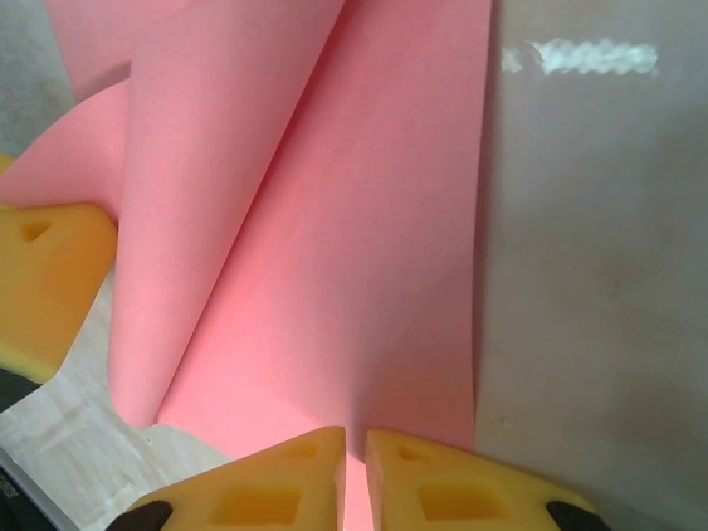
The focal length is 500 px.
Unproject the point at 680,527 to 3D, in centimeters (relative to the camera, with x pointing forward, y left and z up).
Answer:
(6.0, -4.0, -3.2)

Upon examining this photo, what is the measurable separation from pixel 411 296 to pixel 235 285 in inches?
1.58

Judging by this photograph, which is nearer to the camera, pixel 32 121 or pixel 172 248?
pixel 172 248

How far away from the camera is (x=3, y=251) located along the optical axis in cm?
8.6

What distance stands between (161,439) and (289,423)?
0.071m

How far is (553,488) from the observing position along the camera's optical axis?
0.066 metres

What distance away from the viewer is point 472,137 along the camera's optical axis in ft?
0.192

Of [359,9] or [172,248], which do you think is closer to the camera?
[359,9]

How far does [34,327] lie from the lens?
86mm

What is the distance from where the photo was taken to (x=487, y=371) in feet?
0.228

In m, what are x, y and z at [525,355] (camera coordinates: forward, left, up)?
(0.065, -0.023, -0.012)

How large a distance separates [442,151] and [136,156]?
2.06 inches

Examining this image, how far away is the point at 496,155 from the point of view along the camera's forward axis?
5.8 centimetres

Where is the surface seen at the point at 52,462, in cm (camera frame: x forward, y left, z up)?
(25.3, 15.5, -10.1)

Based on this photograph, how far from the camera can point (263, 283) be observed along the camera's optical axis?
9.1cm

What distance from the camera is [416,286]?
0.071m

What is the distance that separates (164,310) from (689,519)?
0.091 m

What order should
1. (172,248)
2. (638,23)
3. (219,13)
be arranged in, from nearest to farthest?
(638,23) → (219,13) → (172,248)

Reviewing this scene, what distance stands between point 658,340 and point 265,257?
0.200 feet

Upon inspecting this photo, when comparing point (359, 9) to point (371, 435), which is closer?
point (359, 9)

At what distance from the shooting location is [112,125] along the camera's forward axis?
94 mm

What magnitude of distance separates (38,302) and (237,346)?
0.121 ft

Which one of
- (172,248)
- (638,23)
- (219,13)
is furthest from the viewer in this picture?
(172,248)
